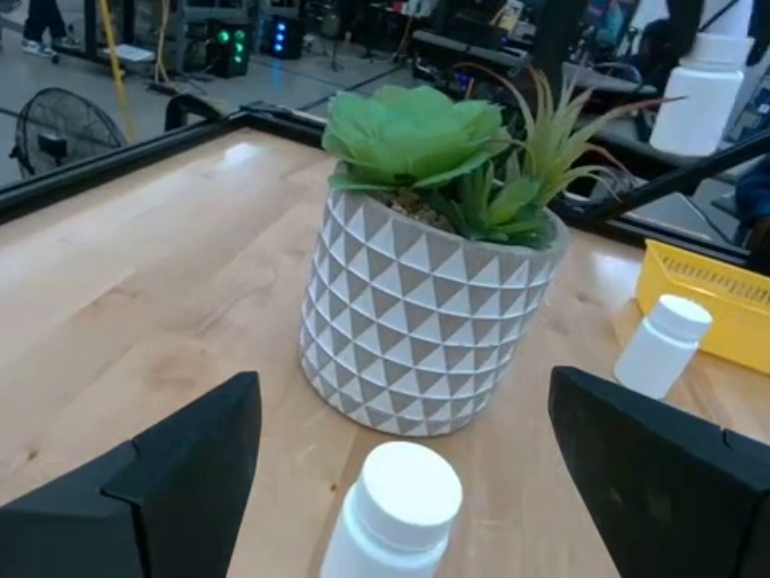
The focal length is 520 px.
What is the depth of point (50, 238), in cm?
38.3
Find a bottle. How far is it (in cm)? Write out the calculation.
Position in the image: (401, 504)
Edge pixels: (344, 502), (447, 536)
Apparent span = sqrt((447 - 344)**2 + (536 - 502)**2) = 108 px
Physical span ~ 3.8 cm
Depth = focal length * physical span / apparent span = 520 * 3.8 / 108 = 18.3 cm
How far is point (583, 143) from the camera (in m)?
0.261
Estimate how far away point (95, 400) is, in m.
0.262
